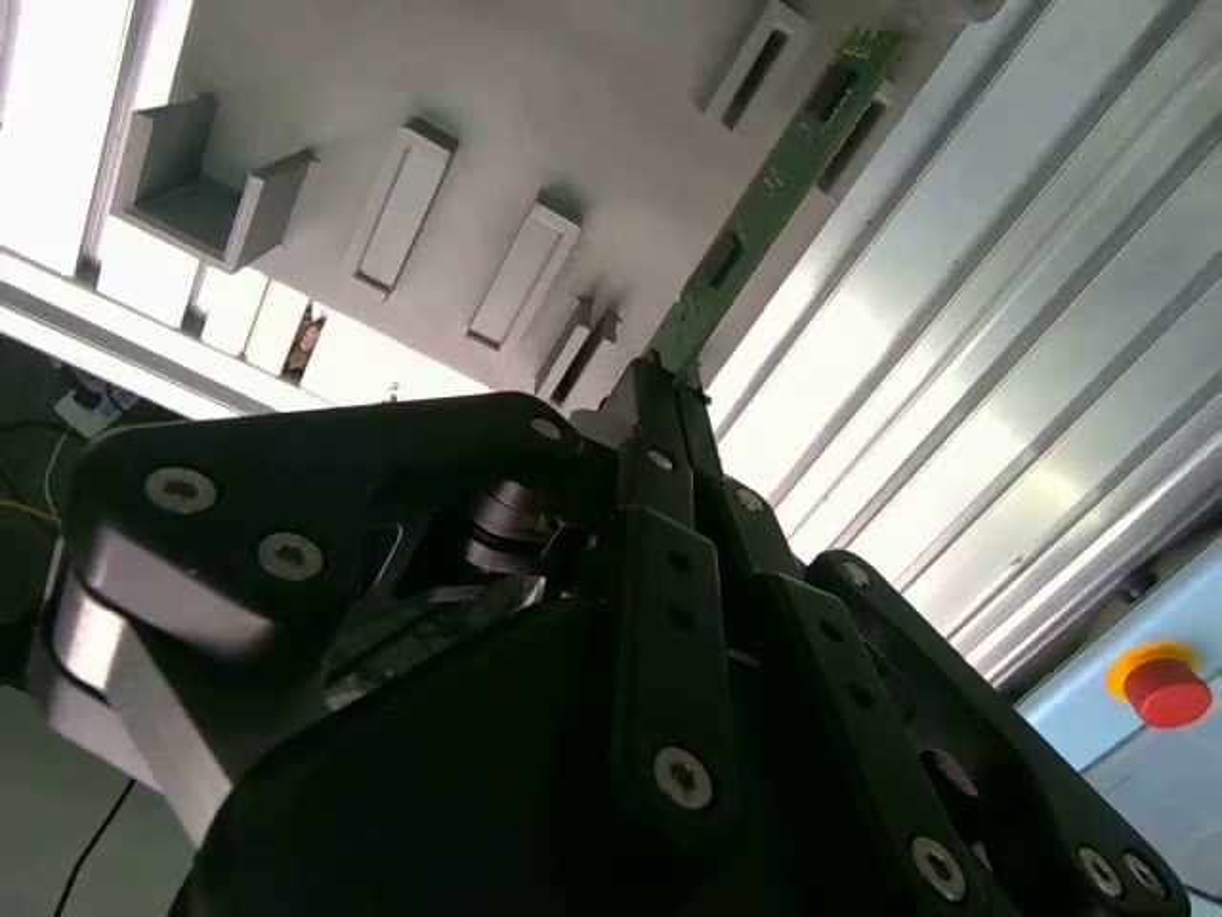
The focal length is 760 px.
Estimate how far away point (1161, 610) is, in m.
0.314
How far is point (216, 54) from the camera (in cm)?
23.5
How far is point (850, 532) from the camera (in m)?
0.335
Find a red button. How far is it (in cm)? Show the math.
Location: (1165, 688)
Edges: (1142, 719), (1191, 670)
Apparent span = √((1191 − 1142)² + (719 − 670)²) = 69 px
Physical span ≈ 2.8 cm
Depth = focal length × physical span ÷ apparent span = 760 × 2.8 ÷ 69 = 30.8 cm
